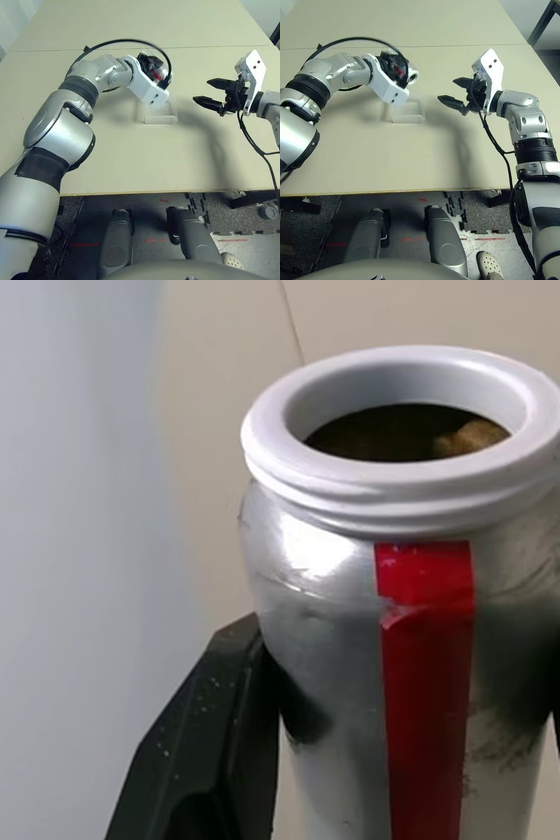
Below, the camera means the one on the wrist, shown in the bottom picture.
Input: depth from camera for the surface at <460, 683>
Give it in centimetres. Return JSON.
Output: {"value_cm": 9.0}
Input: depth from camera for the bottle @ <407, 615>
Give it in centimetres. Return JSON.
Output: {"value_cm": 8.4}
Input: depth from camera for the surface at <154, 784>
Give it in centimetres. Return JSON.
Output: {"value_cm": 8.2}
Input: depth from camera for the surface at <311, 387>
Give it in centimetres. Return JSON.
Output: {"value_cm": 10.3}
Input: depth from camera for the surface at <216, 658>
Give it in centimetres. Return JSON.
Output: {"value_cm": 10.2}
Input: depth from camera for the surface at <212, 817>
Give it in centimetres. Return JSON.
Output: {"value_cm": 8.2}
